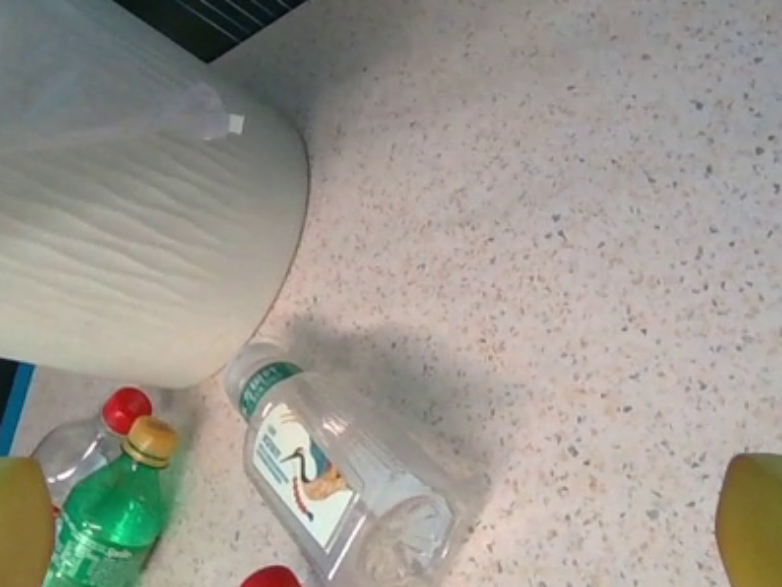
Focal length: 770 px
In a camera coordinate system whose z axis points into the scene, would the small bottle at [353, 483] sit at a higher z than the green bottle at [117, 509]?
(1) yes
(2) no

2

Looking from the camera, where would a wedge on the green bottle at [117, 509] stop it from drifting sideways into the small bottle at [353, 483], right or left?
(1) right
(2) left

1

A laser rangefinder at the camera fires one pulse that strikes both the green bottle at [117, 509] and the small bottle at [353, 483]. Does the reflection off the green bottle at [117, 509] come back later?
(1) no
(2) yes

2

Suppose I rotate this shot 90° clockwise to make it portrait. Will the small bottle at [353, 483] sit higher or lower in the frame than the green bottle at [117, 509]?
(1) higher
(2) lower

2

